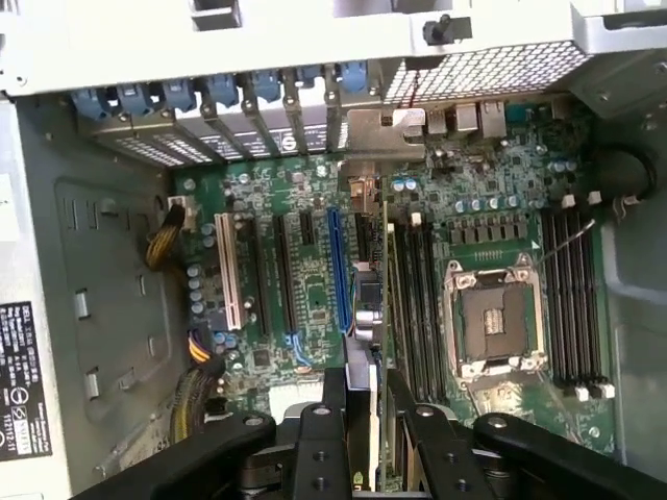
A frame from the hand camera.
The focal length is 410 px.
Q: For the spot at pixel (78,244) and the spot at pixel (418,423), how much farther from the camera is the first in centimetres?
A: roughly 9cm
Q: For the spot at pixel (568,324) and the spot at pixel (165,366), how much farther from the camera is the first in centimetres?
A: roughly 4cm
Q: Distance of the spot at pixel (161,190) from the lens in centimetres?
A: roughly 30cm
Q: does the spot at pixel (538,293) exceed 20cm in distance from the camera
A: yes
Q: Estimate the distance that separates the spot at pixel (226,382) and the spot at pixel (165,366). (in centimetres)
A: roughly 6cm
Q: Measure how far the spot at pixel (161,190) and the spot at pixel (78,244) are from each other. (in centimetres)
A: roughly 12cm
